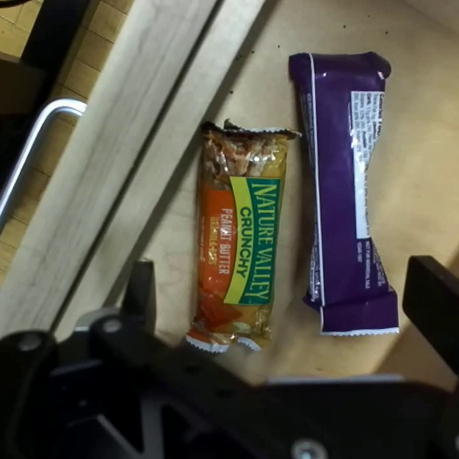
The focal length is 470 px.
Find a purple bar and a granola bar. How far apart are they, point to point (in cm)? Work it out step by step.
Purple bar: at (347, 191), depth ≈ 22.2 cm
Granola bar: at (240, 235), depth ≈ 23.3 cm
Gap in the image plane ≈ 5.4 cm
Depth gap = 23.3 - 22.2 = 1.1 cm
Distance = √(gap in the image plane² + depth gap²) = √(5.4² + 1.1²) = 5.5 cm
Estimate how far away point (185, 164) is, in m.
0.248
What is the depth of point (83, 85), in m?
0.918
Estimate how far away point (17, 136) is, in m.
0.867
